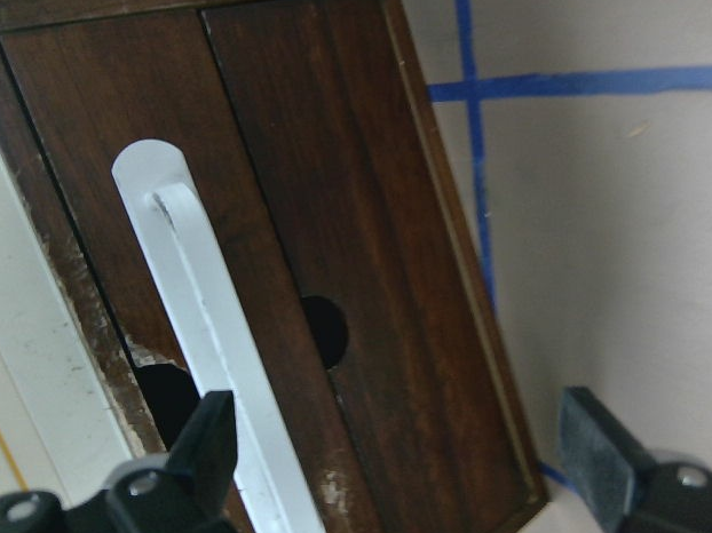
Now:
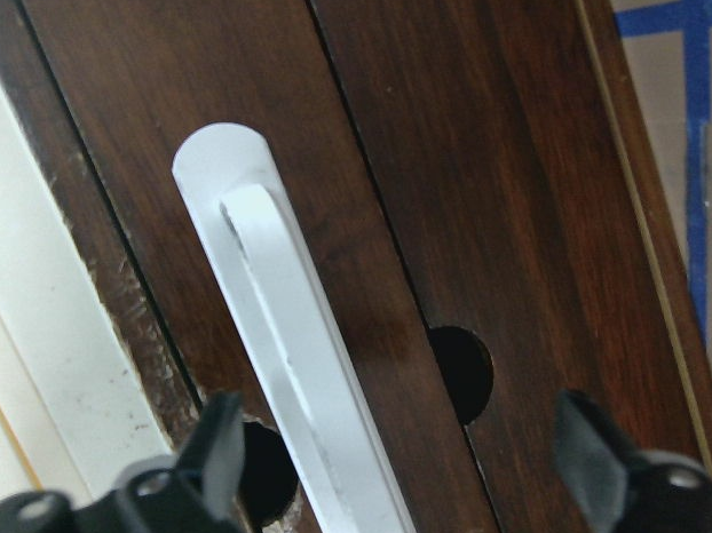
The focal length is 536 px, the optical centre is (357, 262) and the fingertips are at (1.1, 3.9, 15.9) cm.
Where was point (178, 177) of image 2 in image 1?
[116, 176]
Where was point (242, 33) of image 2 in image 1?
[166, 77]
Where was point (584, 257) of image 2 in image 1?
[410, 251]
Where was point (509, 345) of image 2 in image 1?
[360, 312]
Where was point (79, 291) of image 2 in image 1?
[31, 259]
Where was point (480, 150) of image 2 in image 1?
[337, 172]
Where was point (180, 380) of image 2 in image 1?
[112, 329]
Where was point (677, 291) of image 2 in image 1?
[474, 276]
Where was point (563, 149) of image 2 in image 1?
[395, 175]
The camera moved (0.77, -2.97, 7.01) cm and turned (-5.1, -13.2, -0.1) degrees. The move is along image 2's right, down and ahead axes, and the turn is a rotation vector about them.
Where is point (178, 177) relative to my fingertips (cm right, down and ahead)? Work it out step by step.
In image 1: (116, 176)
Lens distortion: small
Corrected for the turn = (116, 176) rotated by (5.1, 13.2, 0.1) degrees = (250, 134)
Disparity in x = 250 − 178 = 72 px
Pixels from centre = 250 − 357 = -107 px
Depth = (focal length × move right − pixels from centre × move ahead) / disparity = (536 × 0.77 − (-107) × 7.01) / 72 = (412.72 − (-750.07)) / 72 = 1162.79 / 72 = 16.1 cm
Right of the camera = (x − centre x) × depth / focal length = (178 − 357) × 16.1 / 536 = -5.4 cm
Down from the camera = (y − centre y) × depth / focal length = (177 − 262) × 16.1 / 536 = -2.6 cm
Offset = (right, down, depth) − fingertips = (-5.4, -2.6, 16.1) − (1.1, 3.9, 15.9) = (-6.5, -6.5, 0.2) cm
Would the fingertips close on that exact spot? no
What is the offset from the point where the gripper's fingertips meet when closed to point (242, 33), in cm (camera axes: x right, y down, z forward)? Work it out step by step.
In image 1: (166, 77)
Lens distortion: small
Corrected for the turn = (166, 77) rotated by (5.1, 13.2, 0.1) degrees = (293, 33)
Disparity in x = 293 − 242 = 51 px
Pixels from centre = 293 − 357 = -64 px
Depth = (focal length × move right − pixels from centre × move ahead) / disparity = (536 × 0.77 − (-64) × 7.01) / 51 = (412.72 − (-448.64)) / 51 = 861.36 / 51 = 16.9 cm
Right of the camera = (x − centre x) × depth / focal length = (242 − 357) × 16.9 / 536 = -3.6 cm
Down from the camera = (y − centre y) × depth / focal length = (33 − 262) × 16.9 / 536 = -7.2 cm
Offset = (right, down, depth) − fingertips = (-3.6, -7.2, 16.9) − (1.1, 3.9, 15.9) = (-4.7, -11.1, 1.0) cm
Would the fingertips close on that exact spot? no
